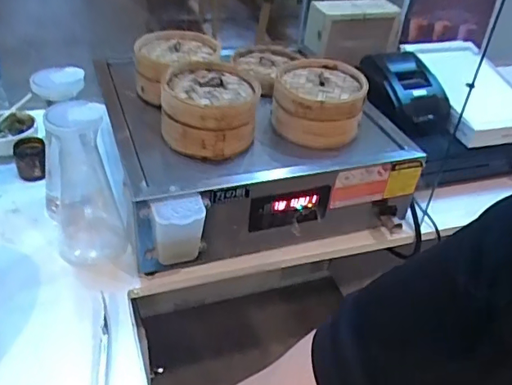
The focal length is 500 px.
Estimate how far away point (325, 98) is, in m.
0.804
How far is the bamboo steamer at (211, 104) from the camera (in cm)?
78.9
